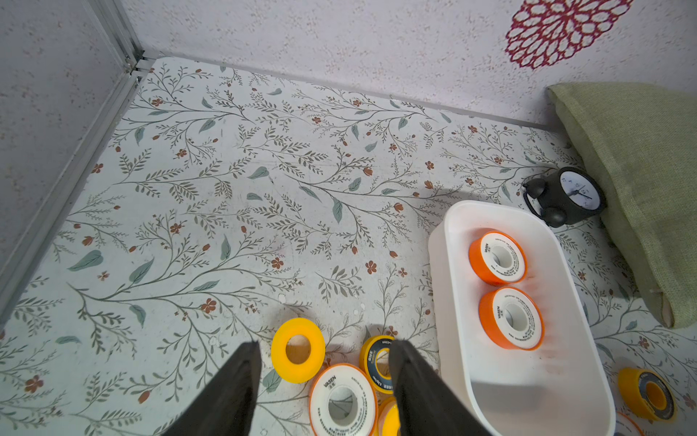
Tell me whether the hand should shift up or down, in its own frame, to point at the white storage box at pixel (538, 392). down
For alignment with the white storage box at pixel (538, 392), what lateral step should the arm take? right: 25.0cm
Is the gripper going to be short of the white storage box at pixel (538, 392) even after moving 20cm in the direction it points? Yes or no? no
